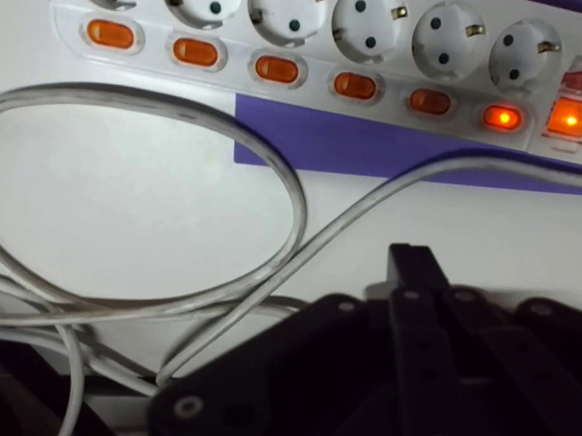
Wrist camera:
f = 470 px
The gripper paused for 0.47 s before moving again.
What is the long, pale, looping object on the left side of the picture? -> An electrical cable
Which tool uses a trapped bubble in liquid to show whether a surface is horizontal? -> A spirit level
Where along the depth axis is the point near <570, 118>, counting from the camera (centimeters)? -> The point near <570, 118> lies at roughly 24.7 cm from the camera.
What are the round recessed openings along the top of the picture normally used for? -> Plugging in electrical devices
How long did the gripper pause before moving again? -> 0.47 s
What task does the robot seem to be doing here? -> Operating switches on a power strip
